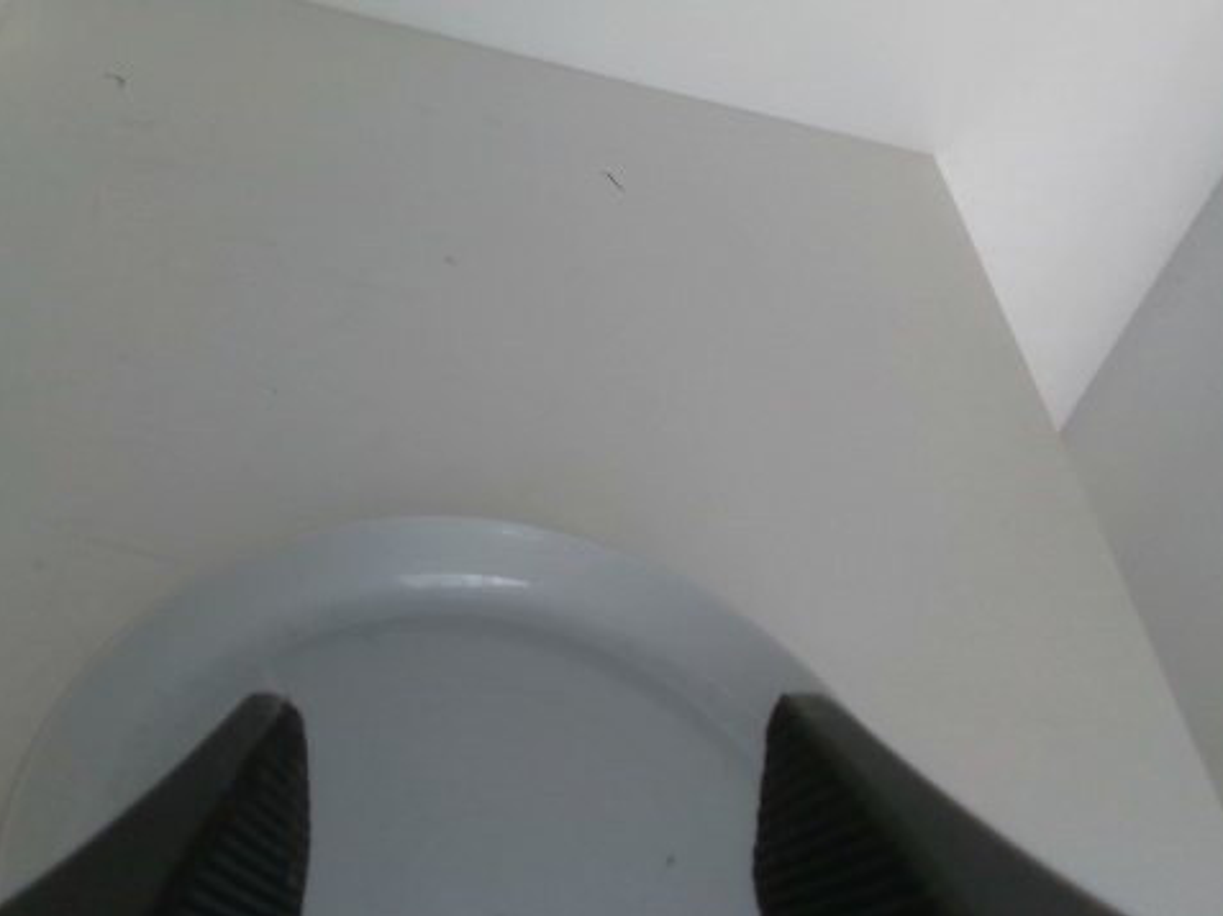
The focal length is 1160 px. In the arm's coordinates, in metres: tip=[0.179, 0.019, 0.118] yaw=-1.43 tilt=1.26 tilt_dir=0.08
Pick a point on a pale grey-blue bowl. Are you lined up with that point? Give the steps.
Pale grey-blue bowl: pixel (508, 706)
Spot straight below the gripper: below the image
Offset right in the image ~ 0.020 m
Offset up in the image ~ 0.103 m
Image right, in the arm's axes = (cos(yaw), sin(yaw)) = (cos(-1.43), sin(-1.43)) = (0.140, -0.990)
Image up, in the arm's axes = (-sin(yaw), cos(yaw)) = (0.990, 0.140)
Move = offset right * image right + offset up * image up = 0.020 * (0.140, -0.990) + 0.103 * (0.990, 0.140) = (0.105, -0.005) m
Goal = tip + move = (0.179, 0.019) + (0.105, -0.005) = (0.284, 0.014) m
Length of the move = sqrt(0.105**2 + (-0.005)**2) = 0.105 m
Lined up (within 0.02 m)? 0.105 >= 0.02, so no
